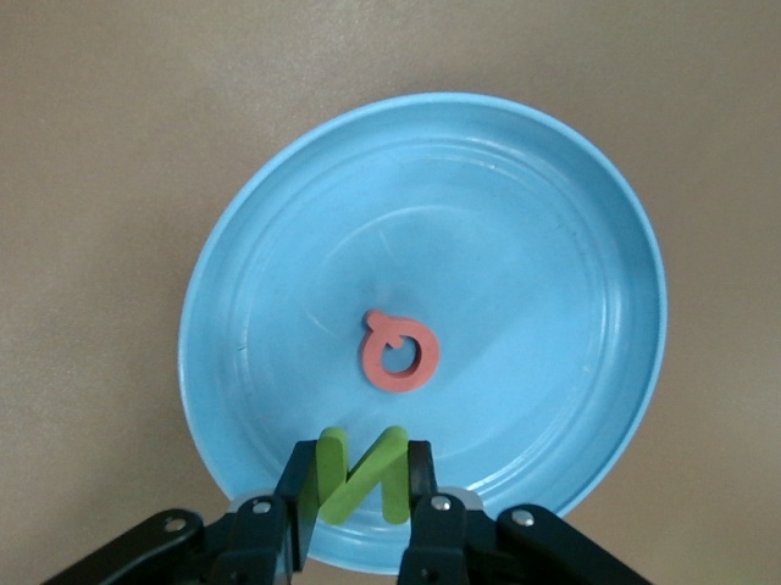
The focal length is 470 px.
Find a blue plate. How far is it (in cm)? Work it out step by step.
Position in the image: (461, 213)
Endpoints: (190, 284), (666, 317)
Span in the image = √((666 - 190)² + (317 - 284)²) = 477 px
Physical span ≈ 18.9 cm
Depth = focal length · physical span / span in the image = 470 · 18.9 / 477 = 18.6 cm
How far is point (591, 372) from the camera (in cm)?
22.1
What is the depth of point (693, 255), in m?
0.228
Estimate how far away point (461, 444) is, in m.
0.220
